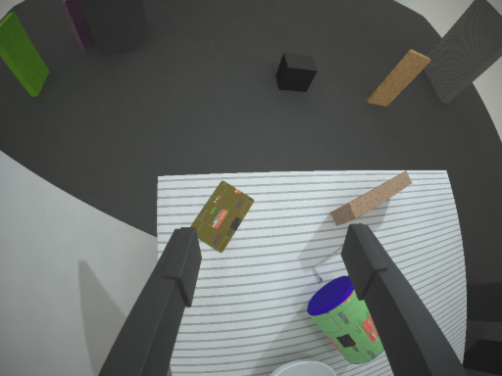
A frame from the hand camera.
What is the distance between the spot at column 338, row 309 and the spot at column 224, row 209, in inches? about 8 inches
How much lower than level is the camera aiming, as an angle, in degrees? about 70 degrees
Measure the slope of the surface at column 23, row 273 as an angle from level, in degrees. about 90 degrees
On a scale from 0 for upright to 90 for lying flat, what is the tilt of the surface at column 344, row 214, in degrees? about 0 degrees
